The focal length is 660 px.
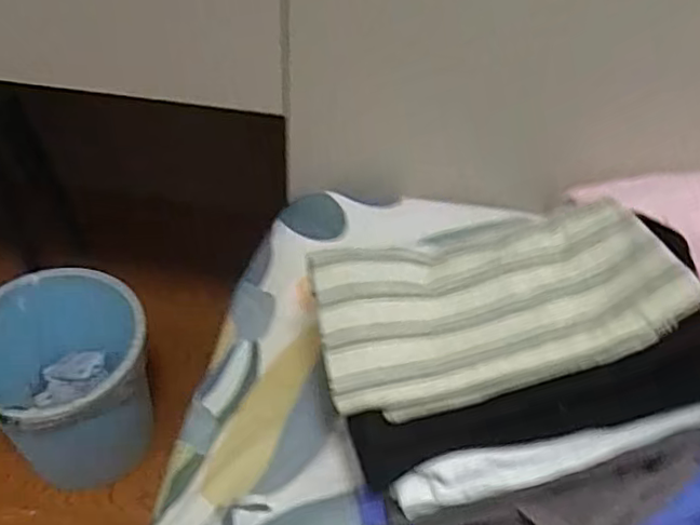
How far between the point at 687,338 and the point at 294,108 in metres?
0.448

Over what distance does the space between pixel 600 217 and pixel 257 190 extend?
878mm

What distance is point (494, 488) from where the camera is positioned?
41.4 cm

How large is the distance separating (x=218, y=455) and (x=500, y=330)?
233 mm

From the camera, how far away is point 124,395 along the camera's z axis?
0.874 meters

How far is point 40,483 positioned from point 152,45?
712mm

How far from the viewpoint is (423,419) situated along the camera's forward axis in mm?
417

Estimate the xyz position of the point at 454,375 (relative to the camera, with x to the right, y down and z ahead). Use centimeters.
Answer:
(6.5, 7.0, 41.3)

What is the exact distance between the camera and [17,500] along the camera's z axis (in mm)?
976

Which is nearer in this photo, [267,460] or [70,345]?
[267,460]

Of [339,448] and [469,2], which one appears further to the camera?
[469,2]

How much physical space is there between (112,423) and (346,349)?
0.741 m

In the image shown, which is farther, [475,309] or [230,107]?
[230,107]

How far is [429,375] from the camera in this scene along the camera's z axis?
0.413 m

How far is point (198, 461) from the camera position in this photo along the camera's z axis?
19.80 inches

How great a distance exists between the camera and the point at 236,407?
527 millimetres

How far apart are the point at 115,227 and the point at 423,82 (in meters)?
0.859

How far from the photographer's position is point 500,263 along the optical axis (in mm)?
463

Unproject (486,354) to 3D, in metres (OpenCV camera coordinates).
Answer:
(0.086, 0.058, 0.421)

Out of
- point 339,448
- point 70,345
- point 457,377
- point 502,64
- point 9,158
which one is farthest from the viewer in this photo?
point 9,158

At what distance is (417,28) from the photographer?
63.3 cm

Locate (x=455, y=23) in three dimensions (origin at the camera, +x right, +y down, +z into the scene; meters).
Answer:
(0.097, -0.222, 0.628)

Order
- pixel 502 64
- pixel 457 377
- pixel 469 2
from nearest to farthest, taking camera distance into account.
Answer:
1. pixel 457 377
2. pixel 469 2
3. pixel 502 64
